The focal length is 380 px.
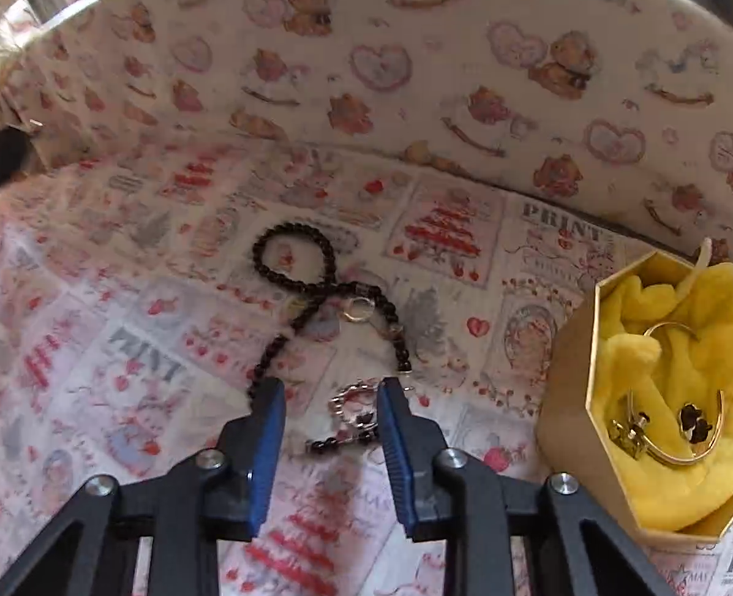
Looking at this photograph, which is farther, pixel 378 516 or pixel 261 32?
pixel 261 32

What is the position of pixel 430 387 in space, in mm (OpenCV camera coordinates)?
(27, 37, 150)

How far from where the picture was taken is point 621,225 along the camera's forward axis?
19.2 centimetres

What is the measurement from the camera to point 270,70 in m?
0.19

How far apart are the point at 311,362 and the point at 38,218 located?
300mm

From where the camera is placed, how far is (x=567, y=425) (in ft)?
0.36

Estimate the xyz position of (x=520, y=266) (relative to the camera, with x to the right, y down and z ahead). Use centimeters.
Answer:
(7.8, -1.6, 17.7)

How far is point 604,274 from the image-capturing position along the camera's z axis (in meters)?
0.17

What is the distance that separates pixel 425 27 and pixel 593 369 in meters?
0.16

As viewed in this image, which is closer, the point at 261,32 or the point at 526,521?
the point at 526,521

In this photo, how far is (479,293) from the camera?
0.558ft

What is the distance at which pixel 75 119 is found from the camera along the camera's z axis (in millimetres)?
283

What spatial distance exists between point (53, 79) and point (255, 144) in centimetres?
26.7

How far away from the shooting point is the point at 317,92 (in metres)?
0.20

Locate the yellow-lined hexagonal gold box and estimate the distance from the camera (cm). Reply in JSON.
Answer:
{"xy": [573, 411], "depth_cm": 10.7}

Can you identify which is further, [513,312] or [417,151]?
[417,151]

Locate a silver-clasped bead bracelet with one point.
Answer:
(356, 417)

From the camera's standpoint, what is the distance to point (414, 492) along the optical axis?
0.07 metres

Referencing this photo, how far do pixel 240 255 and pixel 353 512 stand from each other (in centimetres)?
13.6
